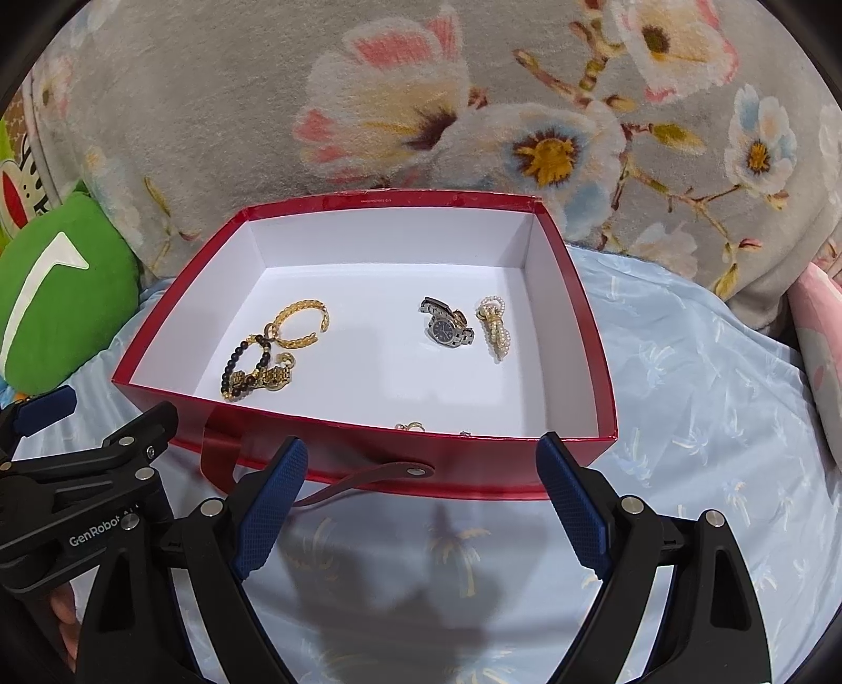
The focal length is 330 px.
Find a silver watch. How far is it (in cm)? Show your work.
Pixel: (446, 329)
Endpoints: (435, 342), (453, 310)
Size in pixels = √((453 − 435)² + (342 − 310)²) = 37 px
Actual size ≈ 3.4 cm
Distance from the camera = focal length × actual size ÷ size in pixels = 330 × 3.4 ÷ 37 = 30.3 cm
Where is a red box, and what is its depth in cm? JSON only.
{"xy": [369, 201], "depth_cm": 29.5}
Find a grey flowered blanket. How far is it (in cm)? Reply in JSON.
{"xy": [421, 106], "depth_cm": 24.1}
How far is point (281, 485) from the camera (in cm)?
8.4
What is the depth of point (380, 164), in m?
0.296
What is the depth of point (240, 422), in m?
0.154
